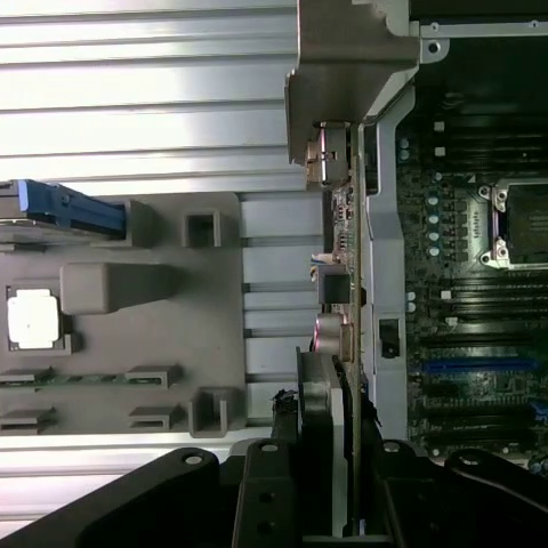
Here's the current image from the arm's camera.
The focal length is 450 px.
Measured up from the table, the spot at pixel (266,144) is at 0.0 cm.
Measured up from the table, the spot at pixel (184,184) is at 0.0 cm.
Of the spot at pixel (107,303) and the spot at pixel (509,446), the spot at pixel (509,446) is lower.
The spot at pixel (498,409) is 1.8 cm above the table.
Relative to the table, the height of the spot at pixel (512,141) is 2.0 cm.
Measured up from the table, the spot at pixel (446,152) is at 2.2 cm.
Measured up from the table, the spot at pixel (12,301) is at 2.1 cm.
